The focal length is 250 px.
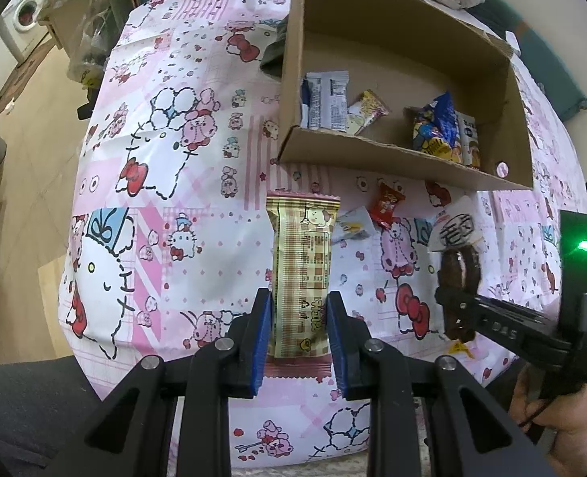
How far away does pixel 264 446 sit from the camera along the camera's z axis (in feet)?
0.535

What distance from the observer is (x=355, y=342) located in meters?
0.079

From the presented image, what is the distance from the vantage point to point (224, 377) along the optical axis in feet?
0.220

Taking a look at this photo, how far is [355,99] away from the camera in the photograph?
0.768 feet

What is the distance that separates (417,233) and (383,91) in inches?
6.65

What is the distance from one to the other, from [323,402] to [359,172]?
220 millimetres

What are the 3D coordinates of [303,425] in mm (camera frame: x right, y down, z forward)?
(8, 163, 170)

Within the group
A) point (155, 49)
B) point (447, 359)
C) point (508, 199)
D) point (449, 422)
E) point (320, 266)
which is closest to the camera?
point (449, 422)

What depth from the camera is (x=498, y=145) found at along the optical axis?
8.83 inches

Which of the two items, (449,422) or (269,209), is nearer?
(449,422)

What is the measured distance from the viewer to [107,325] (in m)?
0.159

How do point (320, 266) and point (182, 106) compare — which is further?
point (182, 106)

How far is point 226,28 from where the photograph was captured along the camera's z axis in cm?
24.9

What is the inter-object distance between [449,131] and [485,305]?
6.73 inches

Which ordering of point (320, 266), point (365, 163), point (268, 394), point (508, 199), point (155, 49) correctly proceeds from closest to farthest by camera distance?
1. point (320, 266)
2. point (268, 394)
3. point (365, 163)
4. point (155, 49)
5. point (508, 199)

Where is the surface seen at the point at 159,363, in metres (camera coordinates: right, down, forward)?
(-0.044, 0.041, 0.066)

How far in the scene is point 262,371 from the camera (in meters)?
0.078

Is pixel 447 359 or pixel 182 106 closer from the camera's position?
pixel 447 359

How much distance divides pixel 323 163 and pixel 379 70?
0.154 meters

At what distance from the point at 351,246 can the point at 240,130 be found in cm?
15.4

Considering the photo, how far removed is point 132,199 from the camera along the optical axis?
186 millimetres

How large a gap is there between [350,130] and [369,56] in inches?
4.78

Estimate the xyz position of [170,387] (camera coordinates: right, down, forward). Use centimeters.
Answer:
(-4.0, 4.9, 6.3)
